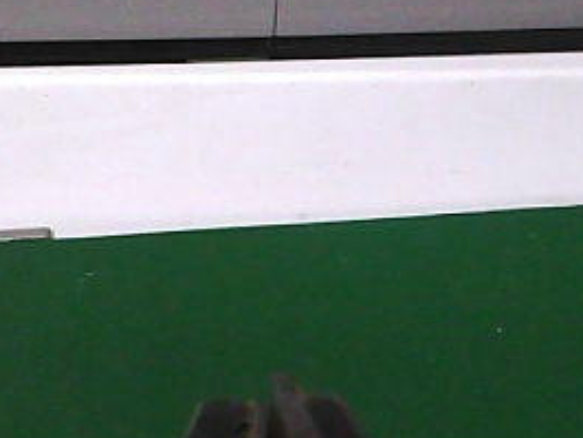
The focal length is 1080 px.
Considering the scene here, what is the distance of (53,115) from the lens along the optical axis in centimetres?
53.3

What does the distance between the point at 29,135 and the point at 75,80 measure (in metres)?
0.047

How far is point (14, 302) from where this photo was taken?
362 millimetres

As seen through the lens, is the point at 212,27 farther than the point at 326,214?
Yes

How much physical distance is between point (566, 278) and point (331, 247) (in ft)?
0.275

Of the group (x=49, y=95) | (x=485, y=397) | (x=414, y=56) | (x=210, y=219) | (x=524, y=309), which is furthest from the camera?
(x=414, y=56)

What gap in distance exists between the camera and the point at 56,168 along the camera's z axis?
50.7 cm

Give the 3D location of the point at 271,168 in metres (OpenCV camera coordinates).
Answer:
(-0.010, -0.024, 0.517)

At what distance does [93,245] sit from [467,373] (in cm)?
13.7

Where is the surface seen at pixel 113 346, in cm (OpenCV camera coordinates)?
(-5.8, 4.2, 35.2)

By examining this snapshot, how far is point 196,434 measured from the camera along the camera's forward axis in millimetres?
106

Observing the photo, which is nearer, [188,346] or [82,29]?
[188,346]

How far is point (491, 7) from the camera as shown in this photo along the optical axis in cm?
58.0

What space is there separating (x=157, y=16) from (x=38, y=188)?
4.65 inches

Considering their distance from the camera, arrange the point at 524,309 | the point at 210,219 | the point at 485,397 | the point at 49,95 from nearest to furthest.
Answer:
1. the point at 485,397
2. the point at 524,309
3. the point at 210,219
4. the point at 49,95

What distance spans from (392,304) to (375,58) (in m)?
0.241

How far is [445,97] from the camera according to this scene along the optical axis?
1.842 feet

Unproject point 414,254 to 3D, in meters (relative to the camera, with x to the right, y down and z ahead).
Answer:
(0.044, 0.013, 0.389)

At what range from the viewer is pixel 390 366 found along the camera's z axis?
1.162 ft

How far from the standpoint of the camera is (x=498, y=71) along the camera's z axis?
580 millimetres

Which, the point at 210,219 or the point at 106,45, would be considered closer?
the point at 210,219

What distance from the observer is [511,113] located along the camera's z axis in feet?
1.824

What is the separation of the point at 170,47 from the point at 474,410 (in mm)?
300
